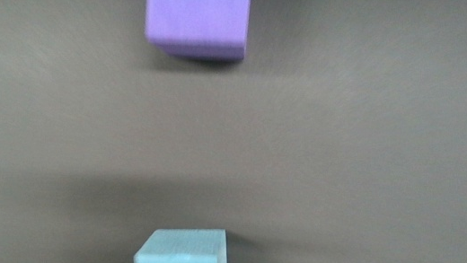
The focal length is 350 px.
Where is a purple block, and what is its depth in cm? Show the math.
Pixel: (198, 5)
Edges: (145, 3), (249, 9)
Size in the image = sqrt((249 - 145)**2 + (9 - 3)**2) = 104 px
True size ~ 6.1 cm
Distance from the camera = focal length * true size / size in the image = 350 * 6.1 / 104 = 20.5 cm
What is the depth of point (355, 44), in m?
0.248
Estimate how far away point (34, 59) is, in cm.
28.9
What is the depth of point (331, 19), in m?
0.248
